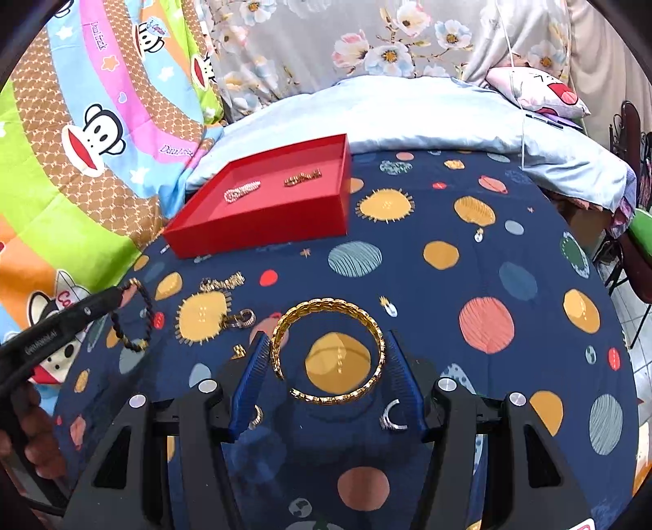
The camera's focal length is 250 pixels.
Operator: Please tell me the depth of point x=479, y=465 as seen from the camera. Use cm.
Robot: Looks like 9.5 centimeters.
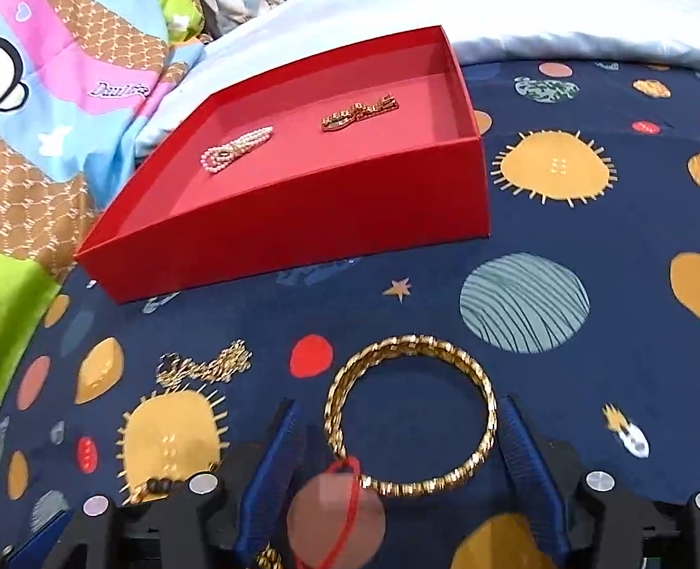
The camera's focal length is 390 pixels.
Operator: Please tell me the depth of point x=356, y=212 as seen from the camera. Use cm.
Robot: Looks like 16.2 centimeters.
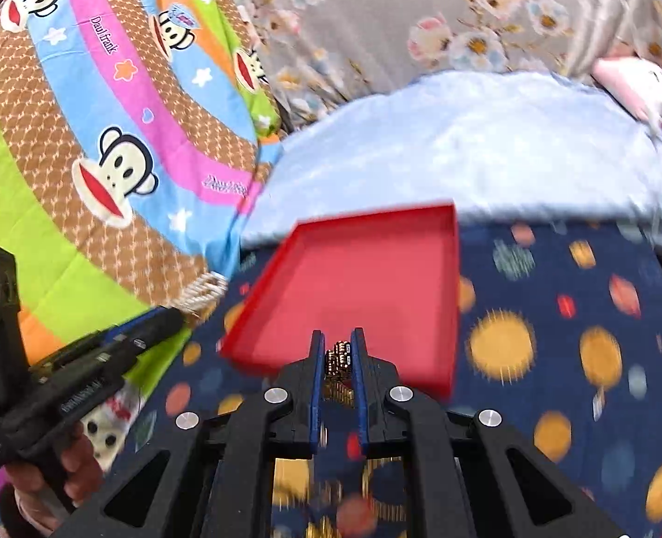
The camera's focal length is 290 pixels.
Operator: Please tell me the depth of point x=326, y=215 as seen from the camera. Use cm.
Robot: Looks like 45.5 centimeters.
